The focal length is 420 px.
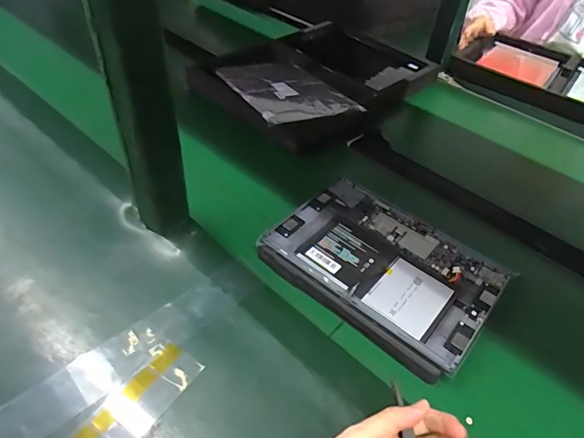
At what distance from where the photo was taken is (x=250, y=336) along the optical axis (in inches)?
17.24

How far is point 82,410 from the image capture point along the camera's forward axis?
385 millimetres

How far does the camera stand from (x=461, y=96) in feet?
2.972

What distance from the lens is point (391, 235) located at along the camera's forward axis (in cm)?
52.2

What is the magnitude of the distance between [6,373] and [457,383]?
438mm

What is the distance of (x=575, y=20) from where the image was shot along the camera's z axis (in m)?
1.018

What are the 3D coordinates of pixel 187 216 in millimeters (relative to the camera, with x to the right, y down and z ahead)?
(-128, -3, 522)

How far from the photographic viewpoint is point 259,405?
390mm

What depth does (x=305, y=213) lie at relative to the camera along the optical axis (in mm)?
542

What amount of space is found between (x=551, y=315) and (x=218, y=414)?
1102 millimetres

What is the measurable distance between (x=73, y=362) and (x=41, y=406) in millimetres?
44

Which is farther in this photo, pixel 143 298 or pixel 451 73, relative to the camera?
pixel 451 73

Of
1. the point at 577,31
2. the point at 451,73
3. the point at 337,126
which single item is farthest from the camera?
the point at 577,31

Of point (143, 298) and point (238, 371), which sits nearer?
point (238, 371)

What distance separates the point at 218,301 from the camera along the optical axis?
0.463 m

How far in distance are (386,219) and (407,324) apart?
5.99 inches

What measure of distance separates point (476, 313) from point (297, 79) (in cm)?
52.1

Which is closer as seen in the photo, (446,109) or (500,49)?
(446,109)

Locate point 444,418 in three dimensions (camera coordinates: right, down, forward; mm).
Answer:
(117, 152, 316)

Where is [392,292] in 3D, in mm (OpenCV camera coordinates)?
(111, 81, 461)

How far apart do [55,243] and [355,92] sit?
0.506 meters

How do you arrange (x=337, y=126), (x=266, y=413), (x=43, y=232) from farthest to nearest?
(x=337, y=126), (x=43, y=232), (x=266, y=413)

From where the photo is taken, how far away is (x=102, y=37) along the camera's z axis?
36.2cm
